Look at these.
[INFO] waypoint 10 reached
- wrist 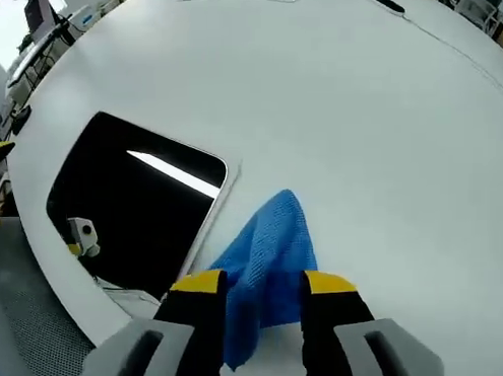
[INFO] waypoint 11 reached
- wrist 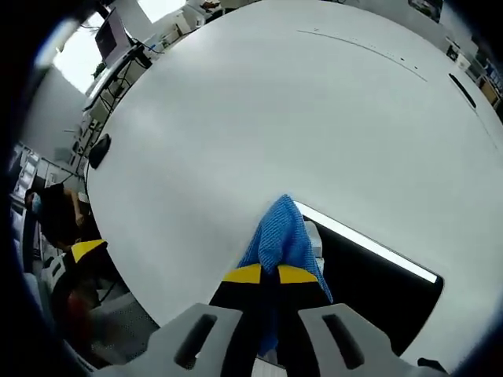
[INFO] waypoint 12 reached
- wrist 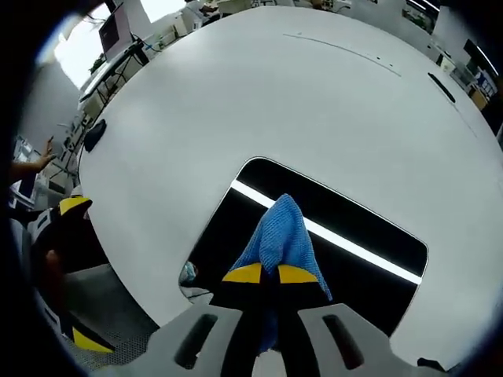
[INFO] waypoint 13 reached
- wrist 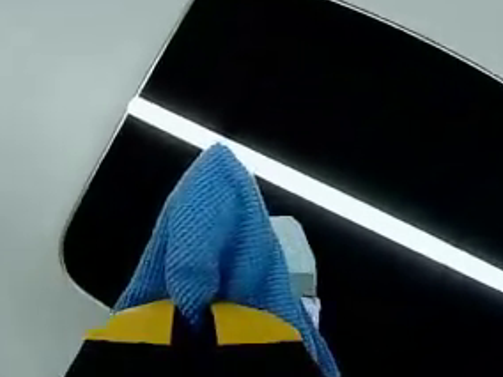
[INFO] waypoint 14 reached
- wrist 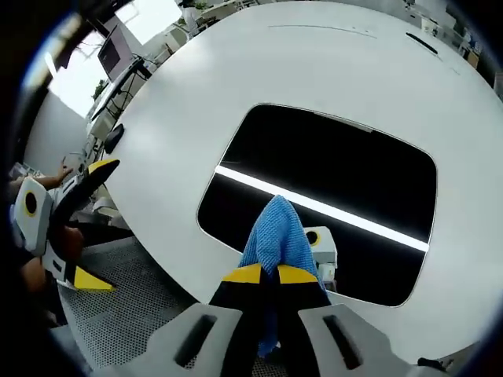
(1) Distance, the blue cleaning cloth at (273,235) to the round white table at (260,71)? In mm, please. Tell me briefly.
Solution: 258 millimeters or so.
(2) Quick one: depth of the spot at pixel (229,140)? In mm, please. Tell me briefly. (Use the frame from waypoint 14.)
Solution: Estimated at 190 millimeters.
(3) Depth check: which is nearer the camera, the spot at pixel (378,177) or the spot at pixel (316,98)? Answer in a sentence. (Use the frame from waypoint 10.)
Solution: The spot at pixel (378,177) sits closer.
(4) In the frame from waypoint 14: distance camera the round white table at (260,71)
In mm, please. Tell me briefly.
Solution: 224 millimeters, roughly.
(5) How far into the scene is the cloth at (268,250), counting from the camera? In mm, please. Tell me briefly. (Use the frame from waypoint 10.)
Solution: Roughly 111 millimeters from the viewpoint.
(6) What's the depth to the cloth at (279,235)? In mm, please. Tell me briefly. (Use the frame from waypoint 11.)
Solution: Close to 107 millimeters.
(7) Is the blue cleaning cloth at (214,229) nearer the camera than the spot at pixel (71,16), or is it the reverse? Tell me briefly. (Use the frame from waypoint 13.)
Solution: Going with the blue cleaning cloth at (214,229).
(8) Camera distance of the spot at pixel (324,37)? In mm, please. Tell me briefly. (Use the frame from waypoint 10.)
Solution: About 225 millimeters from the camera.
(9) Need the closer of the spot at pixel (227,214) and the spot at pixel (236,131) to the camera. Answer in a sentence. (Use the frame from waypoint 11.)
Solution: The spot at pixel (227,214) is the nearer one.
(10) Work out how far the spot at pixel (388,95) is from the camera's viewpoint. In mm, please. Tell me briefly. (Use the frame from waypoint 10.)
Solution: Around 183 millimeters.
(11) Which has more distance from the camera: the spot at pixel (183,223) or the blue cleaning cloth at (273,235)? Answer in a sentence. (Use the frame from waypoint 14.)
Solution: The spot at pixel (183,223) is further away.
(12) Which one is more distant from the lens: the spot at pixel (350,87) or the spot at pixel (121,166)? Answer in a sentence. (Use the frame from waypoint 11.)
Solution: It would be the spot at pixel (121,166).
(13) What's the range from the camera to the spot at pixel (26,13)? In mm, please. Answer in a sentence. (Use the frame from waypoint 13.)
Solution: I'd estimate 166 millimeters.
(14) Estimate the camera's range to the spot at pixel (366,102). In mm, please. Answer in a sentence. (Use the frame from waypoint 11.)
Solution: I'd say 160 millimeters.
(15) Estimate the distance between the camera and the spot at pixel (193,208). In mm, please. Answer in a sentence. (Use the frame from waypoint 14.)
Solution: That's 178 millimeters.
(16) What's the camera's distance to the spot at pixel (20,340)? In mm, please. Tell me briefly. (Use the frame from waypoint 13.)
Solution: Looks like 140 millimeters.
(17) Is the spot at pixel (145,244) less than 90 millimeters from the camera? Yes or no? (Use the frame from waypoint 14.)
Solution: no
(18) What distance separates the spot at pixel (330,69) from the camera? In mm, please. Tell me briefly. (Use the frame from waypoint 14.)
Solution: About 187 millimeters from the camera.
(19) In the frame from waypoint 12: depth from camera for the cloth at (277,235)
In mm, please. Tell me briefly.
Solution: 105 millimeters, roughly.
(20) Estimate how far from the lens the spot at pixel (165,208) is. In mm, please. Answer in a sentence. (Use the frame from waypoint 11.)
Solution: The spot at pixel (165,208) sits about 175 millimeters away.
